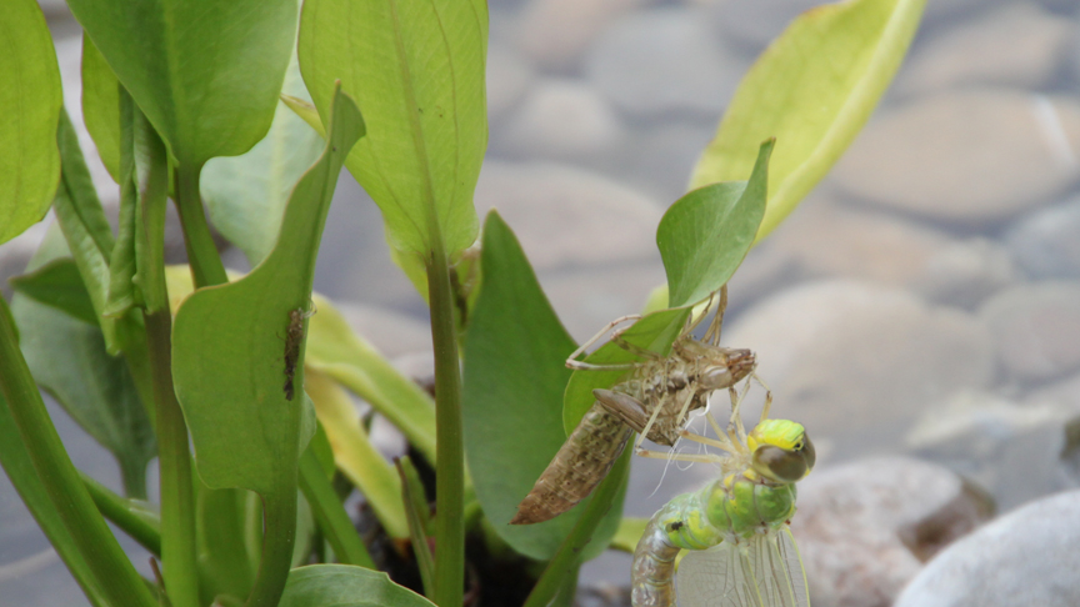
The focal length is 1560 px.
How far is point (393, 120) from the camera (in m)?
0.21
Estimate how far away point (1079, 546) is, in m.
0.32
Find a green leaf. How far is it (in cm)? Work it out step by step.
Location: (259, 344)
Edges: (214, 487), (338, 95)
Size in pixels = sqrt((338 - 214)^2 + (487 - 95)^2) = 411 px
True size: about 5.1 cm
Distance = focal length * true size / size in pixels = 1560 * 5.1 / 411 = 19.4 cm
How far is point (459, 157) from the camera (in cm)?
21.1
